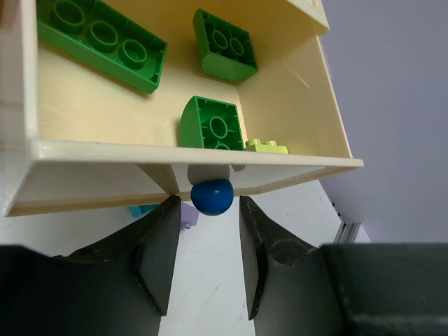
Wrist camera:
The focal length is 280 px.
Input: I want to know the distance between the gripper fingertips and the open drawer at pixel (176, 150). Use centimetres. Leave out the unit.
Output: 7.7
